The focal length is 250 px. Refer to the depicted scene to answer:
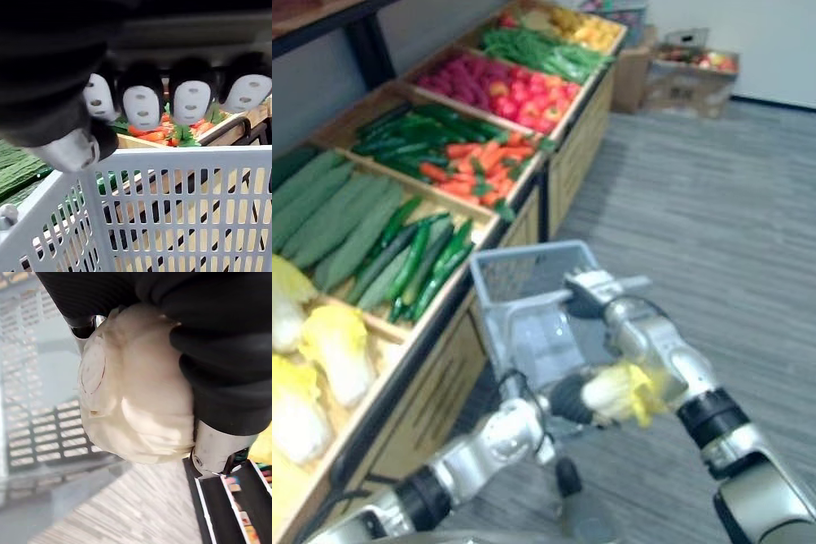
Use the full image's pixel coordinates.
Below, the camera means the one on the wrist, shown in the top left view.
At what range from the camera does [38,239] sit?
8.39 inches

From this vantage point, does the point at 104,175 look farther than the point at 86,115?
Yes

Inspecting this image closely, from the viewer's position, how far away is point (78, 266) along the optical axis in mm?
257

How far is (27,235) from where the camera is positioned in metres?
0.182

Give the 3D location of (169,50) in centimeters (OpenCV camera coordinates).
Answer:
(1.0, -2.6, 7.4)

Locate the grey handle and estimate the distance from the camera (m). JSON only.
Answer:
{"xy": [259, 32], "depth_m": 0.067}

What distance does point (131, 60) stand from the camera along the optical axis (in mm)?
78

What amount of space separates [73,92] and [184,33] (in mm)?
36

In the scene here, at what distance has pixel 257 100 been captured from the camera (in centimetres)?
8.2

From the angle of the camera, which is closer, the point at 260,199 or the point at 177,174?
the point at 260,199

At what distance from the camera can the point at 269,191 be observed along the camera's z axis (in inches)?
11.18

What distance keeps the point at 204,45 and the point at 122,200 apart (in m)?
0.243

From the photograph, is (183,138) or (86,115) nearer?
(86,115)

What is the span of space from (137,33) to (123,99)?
0.021 meters

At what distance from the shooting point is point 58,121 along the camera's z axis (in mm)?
68

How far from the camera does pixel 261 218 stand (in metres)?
0.278

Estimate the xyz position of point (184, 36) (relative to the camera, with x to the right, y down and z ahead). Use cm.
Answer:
(1.4, -2.9, 7.1)
